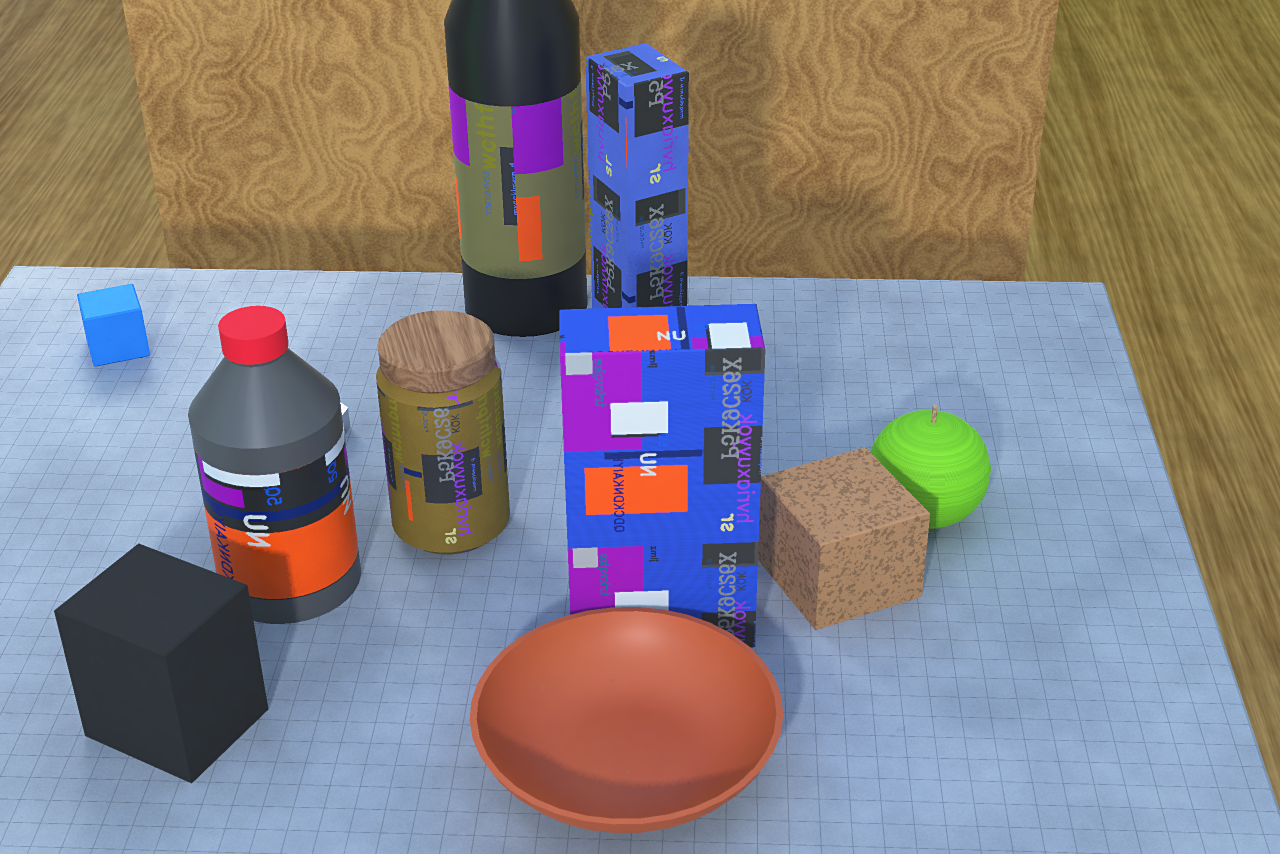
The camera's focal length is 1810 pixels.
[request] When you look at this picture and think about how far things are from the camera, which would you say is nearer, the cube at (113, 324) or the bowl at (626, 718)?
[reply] The bowl
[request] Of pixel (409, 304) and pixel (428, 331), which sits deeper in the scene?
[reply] Pixel (409, 304)
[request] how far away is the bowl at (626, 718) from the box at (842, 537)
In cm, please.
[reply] ~13.1 cm
